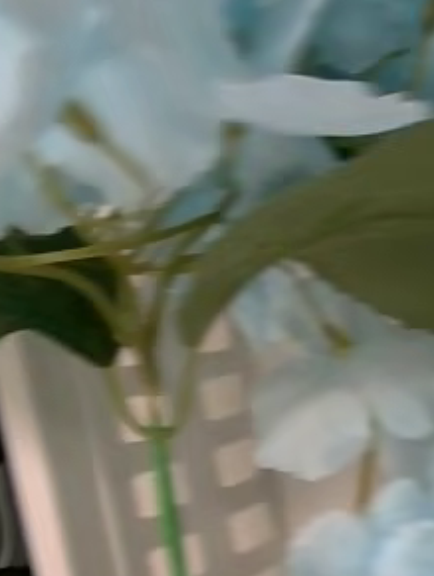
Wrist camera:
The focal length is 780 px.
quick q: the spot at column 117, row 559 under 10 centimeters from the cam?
no
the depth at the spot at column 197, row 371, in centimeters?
27.2 centimeters
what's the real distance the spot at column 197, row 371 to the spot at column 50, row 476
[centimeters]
6.7 centimeters
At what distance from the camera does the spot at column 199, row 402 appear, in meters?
0.271 meters
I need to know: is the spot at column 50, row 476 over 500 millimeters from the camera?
no
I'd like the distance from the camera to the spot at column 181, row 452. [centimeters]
26.0 centimeters
